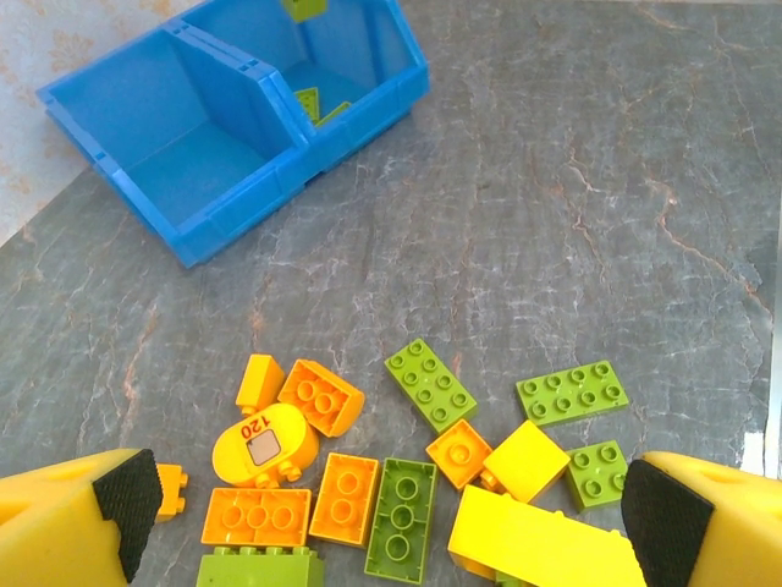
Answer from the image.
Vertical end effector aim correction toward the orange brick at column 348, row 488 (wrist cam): down
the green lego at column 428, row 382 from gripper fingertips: 9.1 inches
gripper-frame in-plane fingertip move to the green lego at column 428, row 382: 1.0 inches right and 4.8 inches down
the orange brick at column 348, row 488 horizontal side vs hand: left
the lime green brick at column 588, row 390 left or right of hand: right
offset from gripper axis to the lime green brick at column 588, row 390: 5.0 inches right and 4.6 inches down
